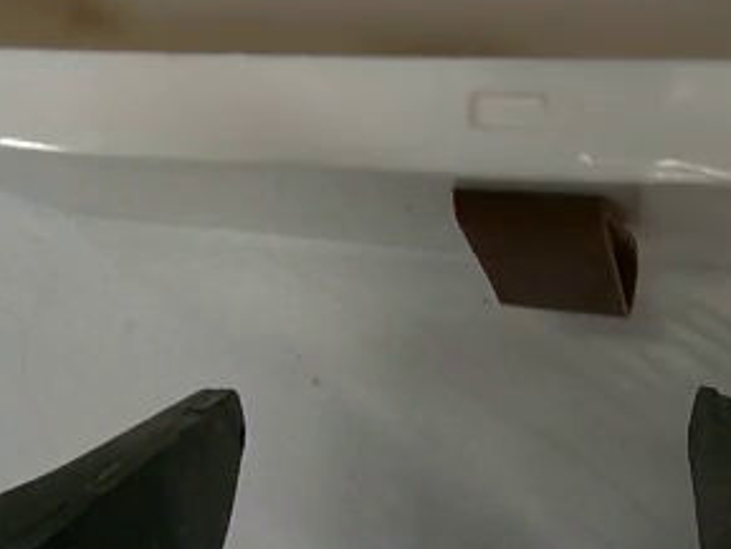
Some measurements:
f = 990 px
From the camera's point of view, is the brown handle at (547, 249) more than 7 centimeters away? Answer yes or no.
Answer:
Yes
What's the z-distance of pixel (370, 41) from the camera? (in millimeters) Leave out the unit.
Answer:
191
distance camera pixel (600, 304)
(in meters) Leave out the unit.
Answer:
0.152
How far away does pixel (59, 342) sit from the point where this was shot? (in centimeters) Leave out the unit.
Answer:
22.1
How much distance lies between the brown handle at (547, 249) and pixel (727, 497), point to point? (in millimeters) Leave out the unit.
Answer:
40
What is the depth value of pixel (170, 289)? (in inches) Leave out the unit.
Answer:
8.3
